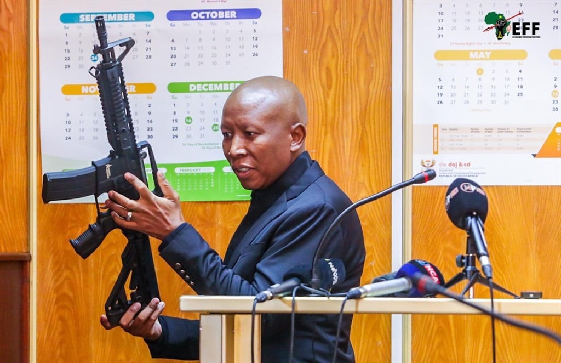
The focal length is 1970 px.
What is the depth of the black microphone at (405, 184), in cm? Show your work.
Edges: (309, 284), (433, 169)
True size across the line of sight: about 30.3 cm
Size in the image = sqrt((433 - 309)^2 + (284 - 169)^2) = 169 px
Depth = focal length * true size / size in the image = 1970 * 30.3 / 169 = 353.2 cm
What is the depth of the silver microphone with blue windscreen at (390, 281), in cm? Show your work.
Edges: (355, 287), (442, 286)
True size across the line of sight: about 15.5 cm
Size in the image = sqrt((442 - 355)^2 + (287 - 286)^2) = 87 px
Depth = focal length * true size / size in the image = 1970 * 15.5 / 87 = 351.0 cm
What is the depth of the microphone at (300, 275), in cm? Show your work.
Edges: (261, 291), (341, 284)
True size across the line of sight: about 14.4 cm
Size in the image = sqrt((341 - 261)^2 + (291 - 284)^2) = 80 px
Depth = focal length * true size / size in the image = 1970 * 14.4 / 80 = 354.6 cm
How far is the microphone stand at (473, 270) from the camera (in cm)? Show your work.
Edges: (467, 236), (518, 298)
True size across the line of sight: about 14.1 cm
Size in the image = sqrt((518 - 467)^2 + (298 - 236)^2) = 80 px
Depth = focal length * true size / size in the image = 1970 * 14.1 / 80 = 347.2 cm
